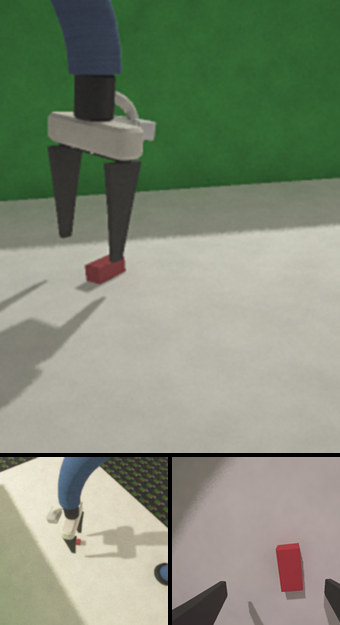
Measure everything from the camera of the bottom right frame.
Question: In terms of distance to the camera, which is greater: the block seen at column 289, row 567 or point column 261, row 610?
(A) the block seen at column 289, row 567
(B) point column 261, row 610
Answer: B

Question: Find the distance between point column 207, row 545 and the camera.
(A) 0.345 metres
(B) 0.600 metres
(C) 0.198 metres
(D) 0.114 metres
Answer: C

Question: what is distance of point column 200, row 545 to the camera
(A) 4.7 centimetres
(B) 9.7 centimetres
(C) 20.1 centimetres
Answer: C

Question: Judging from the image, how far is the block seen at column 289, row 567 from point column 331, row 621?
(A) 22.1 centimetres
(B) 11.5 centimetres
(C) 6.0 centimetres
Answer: B

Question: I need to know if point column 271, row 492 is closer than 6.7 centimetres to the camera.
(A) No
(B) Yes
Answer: A

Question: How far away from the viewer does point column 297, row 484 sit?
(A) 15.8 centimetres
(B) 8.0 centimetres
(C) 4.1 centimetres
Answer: A

